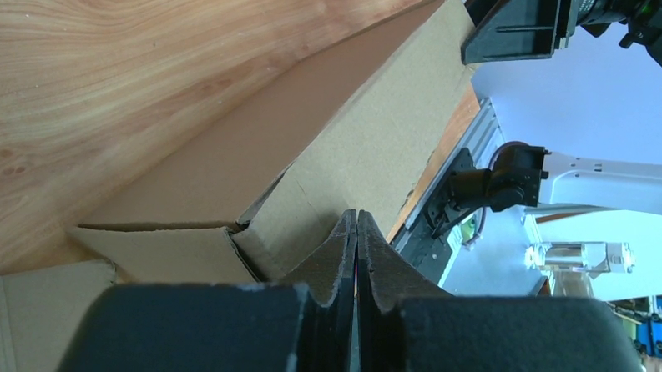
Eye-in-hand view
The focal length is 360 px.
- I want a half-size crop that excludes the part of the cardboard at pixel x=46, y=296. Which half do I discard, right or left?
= left
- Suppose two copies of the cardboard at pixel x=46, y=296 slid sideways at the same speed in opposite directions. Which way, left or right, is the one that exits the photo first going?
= left
